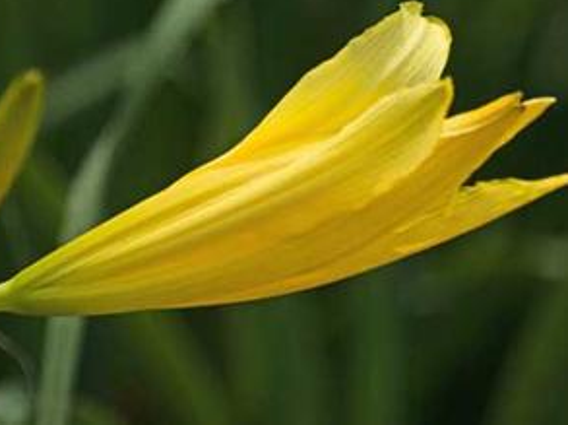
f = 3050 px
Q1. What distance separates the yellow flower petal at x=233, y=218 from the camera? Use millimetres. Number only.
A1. 467

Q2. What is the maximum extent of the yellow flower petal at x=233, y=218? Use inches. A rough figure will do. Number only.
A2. 3

